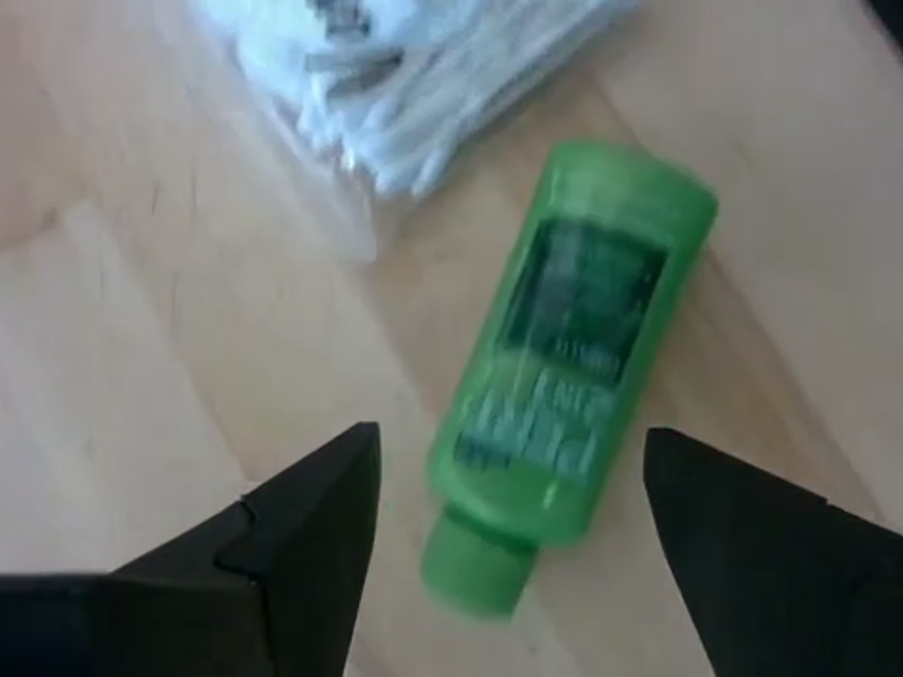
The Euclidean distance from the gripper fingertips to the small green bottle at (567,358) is 22 mm.
